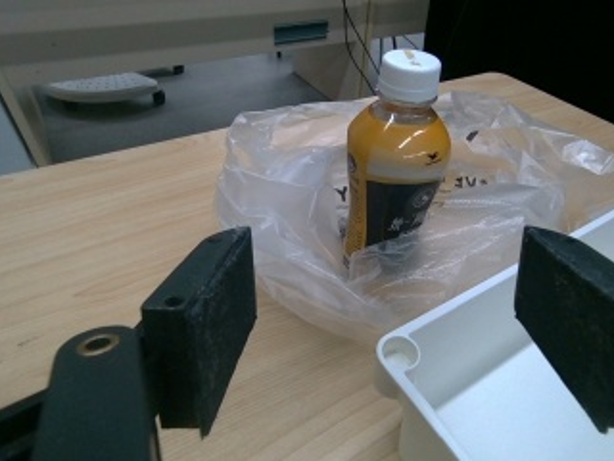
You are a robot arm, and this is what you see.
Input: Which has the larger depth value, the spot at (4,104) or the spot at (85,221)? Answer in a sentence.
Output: I think the spot at (4,104).
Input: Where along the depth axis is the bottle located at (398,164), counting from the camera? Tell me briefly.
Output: Looks like 21.0 cm.
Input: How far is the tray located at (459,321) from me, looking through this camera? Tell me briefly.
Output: Estimated at 20.3 cm.
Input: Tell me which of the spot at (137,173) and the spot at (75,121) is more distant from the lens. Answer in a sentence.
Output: The spot at (75,121) is further away.
